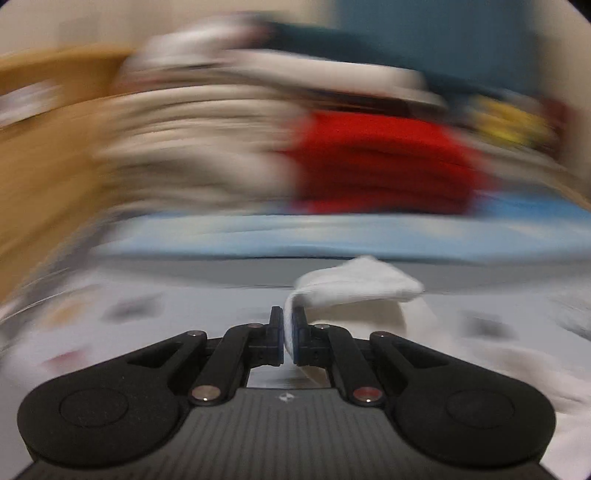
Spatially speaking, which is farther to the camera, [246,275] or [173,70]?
[173,70]

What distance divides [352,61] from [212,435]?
91.0 centimetres

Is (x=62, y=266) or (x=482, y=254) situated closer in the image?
(x=482, y=254)

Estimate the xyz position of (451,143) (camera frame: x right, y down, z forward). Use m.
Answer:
(0.419, -0.264, 0.582)

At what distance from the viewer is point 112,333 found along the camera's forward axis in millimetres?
386

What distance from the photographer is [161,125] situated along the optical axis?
728mm

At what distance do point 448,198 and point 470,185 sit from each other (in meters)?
0.08

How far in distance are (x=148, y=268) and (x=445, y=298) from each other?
0.59 metres

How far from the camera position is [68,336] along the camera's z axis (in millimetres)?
370

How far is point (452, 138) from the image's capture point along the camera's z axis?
58.8 cm

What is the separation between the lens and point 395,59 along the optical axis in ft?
2.19

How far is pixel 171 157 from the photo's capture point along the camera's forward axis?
71.4 centimetres

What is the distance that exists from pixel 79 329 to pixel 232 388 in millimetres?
508

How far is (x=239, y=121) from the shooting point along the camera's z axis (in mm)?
703

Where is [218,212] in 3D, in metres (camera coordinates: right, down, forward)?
(-0.191, -0.092, 0.728)

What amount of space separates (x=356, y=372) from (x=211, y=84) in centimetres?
83.4

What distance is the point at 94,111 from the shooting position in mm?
650

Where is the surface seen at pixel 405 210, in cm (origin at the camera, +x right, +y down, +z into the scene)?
(31.6, -9.7, 69.7)

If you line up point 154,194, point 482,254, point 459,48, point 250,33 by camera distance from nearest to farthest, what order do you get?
point 482,254, point 250,33, point 154,194, point 459,48

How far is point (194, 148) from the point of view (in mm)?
690

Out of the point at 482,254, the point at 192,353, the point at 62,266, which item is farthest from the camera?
the point at 62,266

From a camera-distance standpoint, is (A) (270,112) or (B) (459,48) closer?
(A) (270,112)

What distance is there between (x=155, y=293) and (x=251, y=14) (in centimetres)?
84.4
